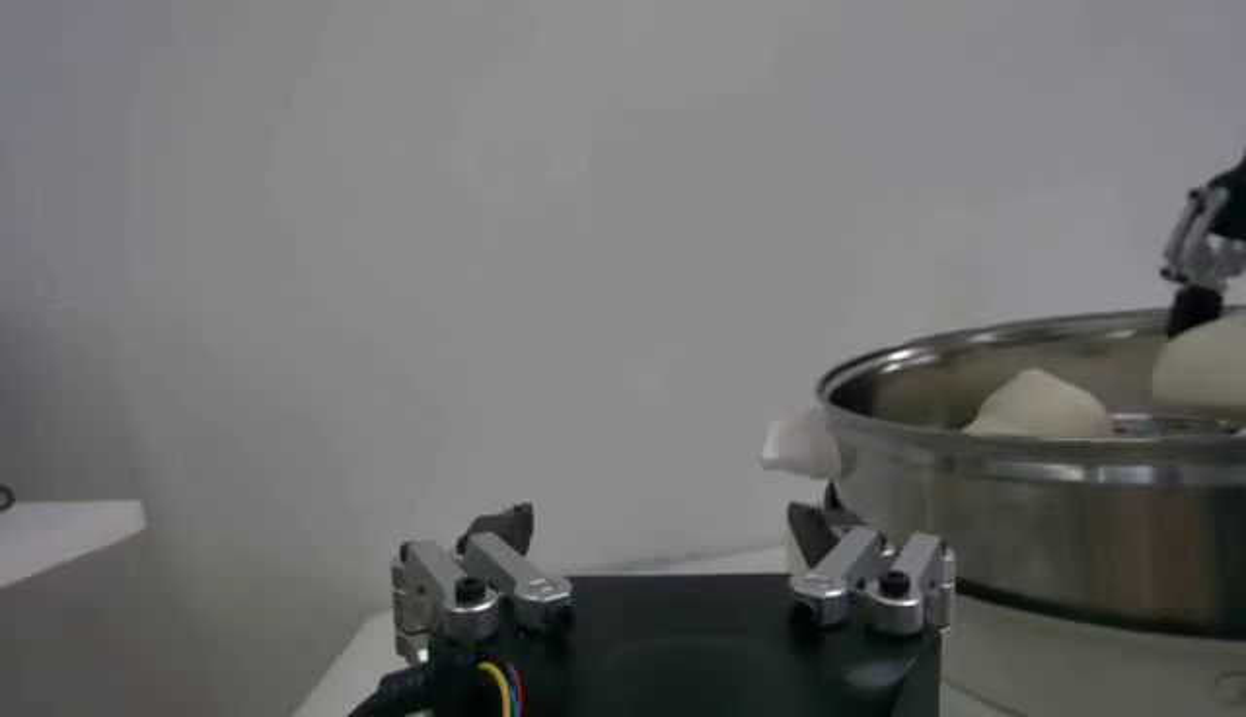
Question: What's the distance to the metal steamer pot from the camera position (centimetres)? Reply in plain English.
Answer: Close to 21.7cm.

